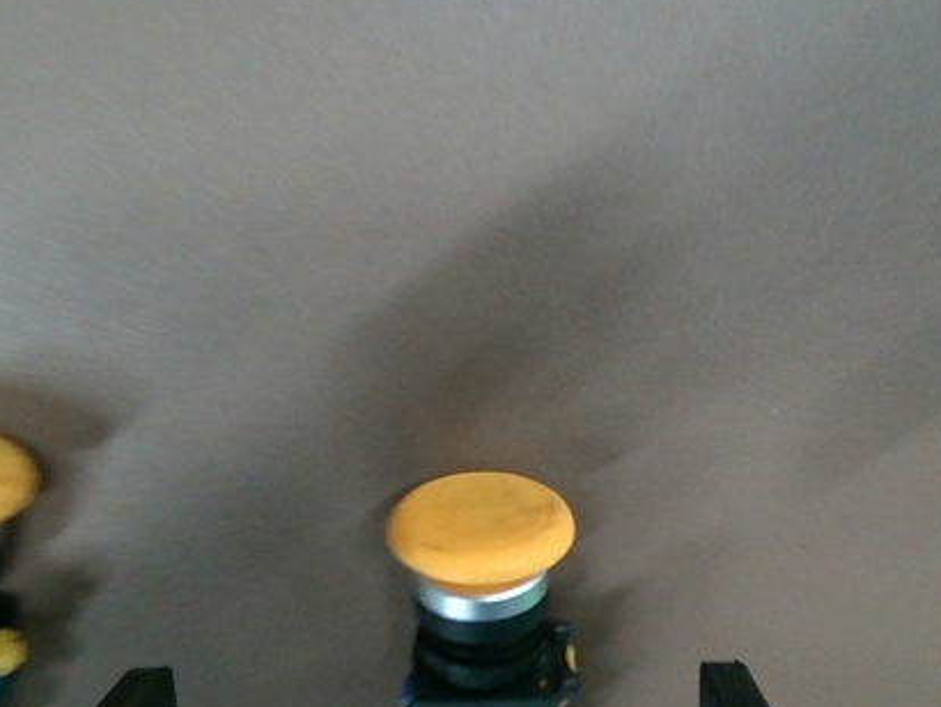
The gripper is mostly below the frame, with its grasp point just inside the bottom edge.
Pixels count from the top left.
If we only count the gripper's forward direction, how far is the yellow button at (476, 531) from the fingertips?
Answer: 19mm
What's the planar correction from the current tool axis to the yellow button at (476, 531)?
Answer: 6mm right; 23mm up
